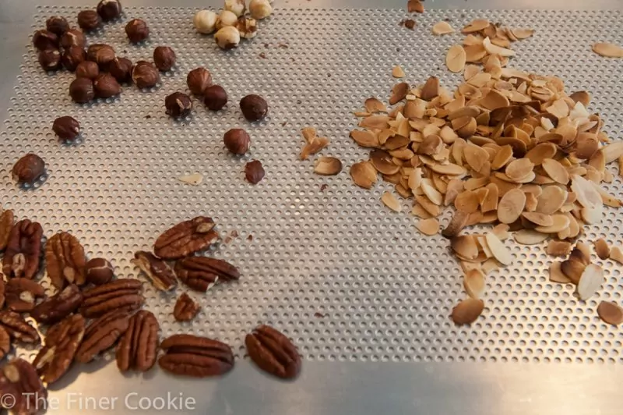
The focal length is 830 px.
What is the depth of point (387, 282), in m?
0.387
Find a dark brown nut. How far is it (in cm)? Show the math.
Position in the image: (195, 356)
Opposite edges: (161, 356), (233, 360)
Size in the image = sqrt((233 - 161)^2 + (360 - 356)^2) = 72 px
True size ≈ 3.1 cm
Distance = focal length * true size / size in the image = 830 * 3.1 / 72 = 35.7 cm
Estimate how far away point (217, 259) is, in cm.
38.9
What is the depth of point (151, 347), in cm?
36.1
